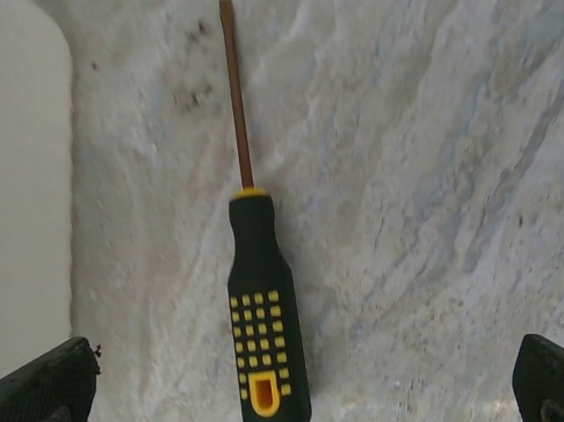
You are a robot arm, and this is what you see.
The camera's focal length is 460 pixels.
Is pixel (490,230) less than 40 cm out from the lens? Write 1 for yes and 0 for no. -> 1
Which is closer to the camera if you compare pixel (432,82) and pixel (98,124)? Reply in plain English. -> It looks like pixel (432,82) is nearer.
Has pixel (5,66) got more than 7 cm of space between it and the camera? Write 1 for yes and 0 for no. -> 1
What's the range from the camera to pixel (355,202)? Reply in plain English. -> Looks like 19.1 cm.
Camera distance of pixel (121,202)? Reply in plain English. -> Approximately 21.9 cm.
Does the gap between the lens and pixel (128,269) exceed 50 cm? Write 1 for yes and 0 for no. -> 0
